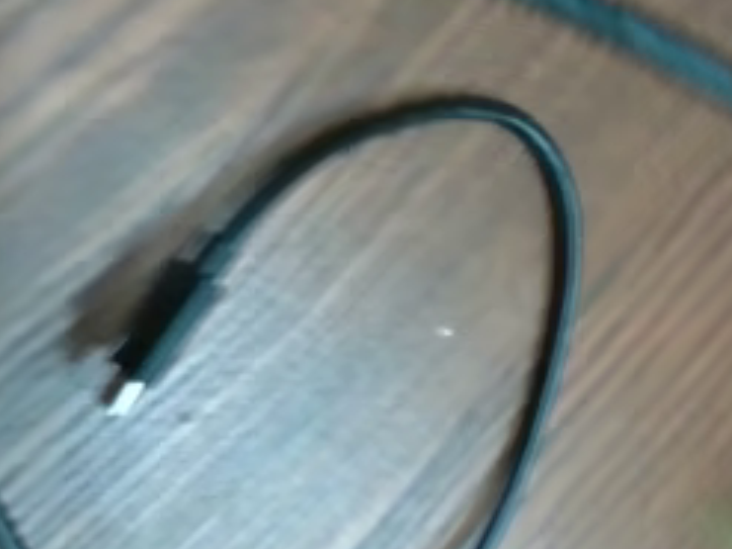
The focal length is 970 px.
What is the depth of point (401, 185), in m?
0.19
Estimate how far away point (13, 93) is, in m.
0.15
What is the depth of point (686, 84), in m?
0.21
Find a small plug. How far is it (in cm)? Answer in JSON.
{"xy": [179, 298], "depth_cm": 17.9}
